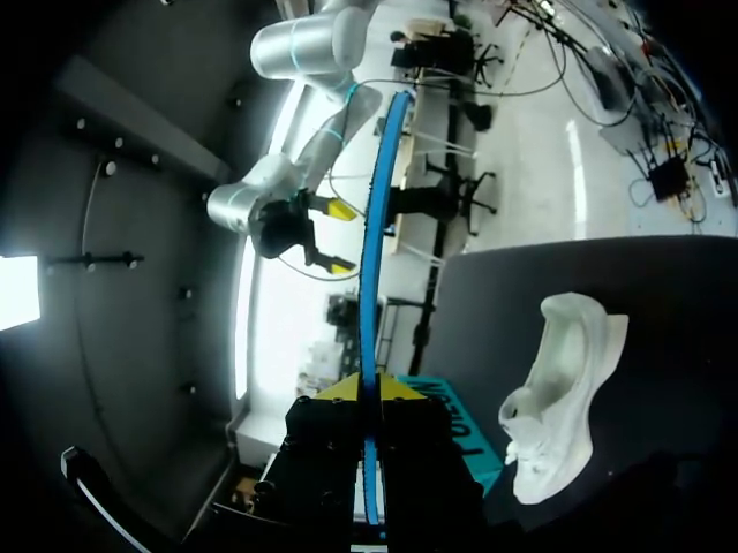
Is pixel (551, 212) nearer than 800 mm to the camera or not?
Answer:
no
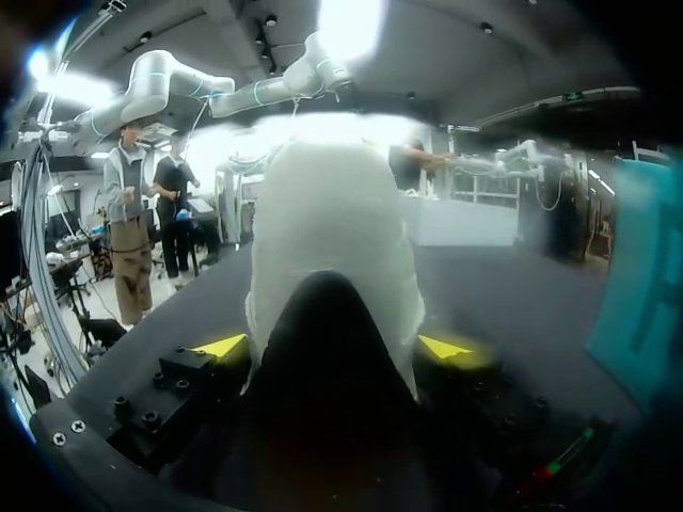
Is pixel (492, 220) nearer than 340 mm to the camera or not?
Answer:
no
